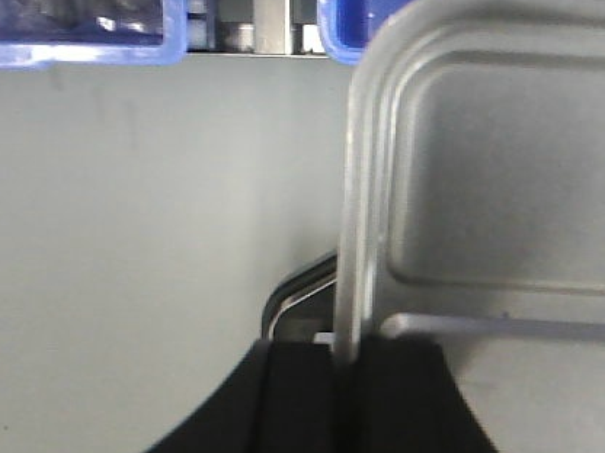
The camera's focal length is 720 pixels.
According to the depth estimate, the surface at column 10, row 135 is 0.93 metres from the camera.
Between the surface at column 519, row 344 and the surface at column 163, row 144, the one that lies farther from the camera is the surface at column 163, row 144.
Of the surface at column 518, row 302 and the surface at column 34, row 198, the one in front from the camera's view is the surface at column 518, row 302.
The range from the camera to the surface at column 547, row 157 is 0.13 metres.
